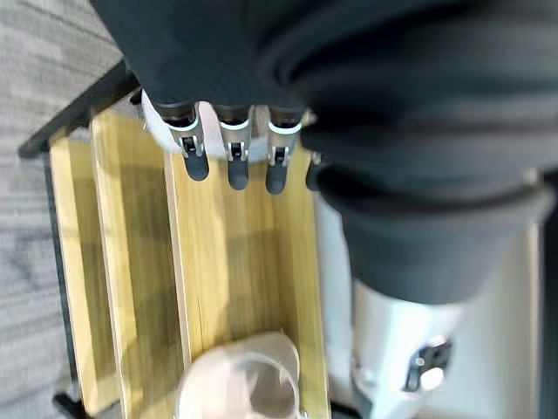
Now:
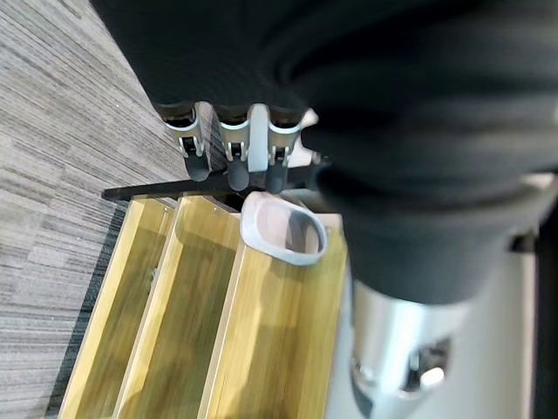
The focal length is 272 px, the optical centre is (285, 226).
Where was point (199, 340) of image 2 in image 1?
hidden
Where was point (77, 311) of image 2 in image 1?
[55, 284]
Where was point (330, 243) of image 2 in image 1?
hidden
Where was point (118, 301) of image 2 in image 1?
[88, 263]
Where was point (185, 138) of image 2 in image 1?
on the gripper
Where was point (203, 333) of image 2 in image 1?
hidden
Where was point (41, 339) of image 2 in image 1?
[30, 320]
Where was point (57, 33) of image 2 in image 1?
out of view
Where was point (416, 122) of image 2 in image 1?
on the gripper
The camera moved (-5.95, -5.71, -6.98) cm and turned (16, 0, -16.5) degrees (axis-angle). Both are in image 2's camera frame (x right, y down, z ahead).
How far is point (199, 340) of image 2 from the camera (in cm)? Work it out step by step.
Match in image 1: hidden, so can't triangulate
Depth ≈ 54.9 cm
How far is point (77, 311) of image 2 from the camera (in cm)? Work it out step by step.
Match in image 1: (55, 284)
Lens distortion: small
With the camera's turn undone = (55, 284) rotated by (-16, 0, 16.5) degrees = (21, 293)
Parallax in x = 21 − 77 = -56 px
Pixels from centre = 21 − 285 = -264 px
Depth = (focal length × move right − pixels from centre × move ahead) ÷ parallax = (272 × (-5.95) − (-264) × (-6.98)) ÷ (-56) = (-1618.4 − 1842.72) ÷ (-56) = -3461.12 ÷ (-56) = 61.8 cm
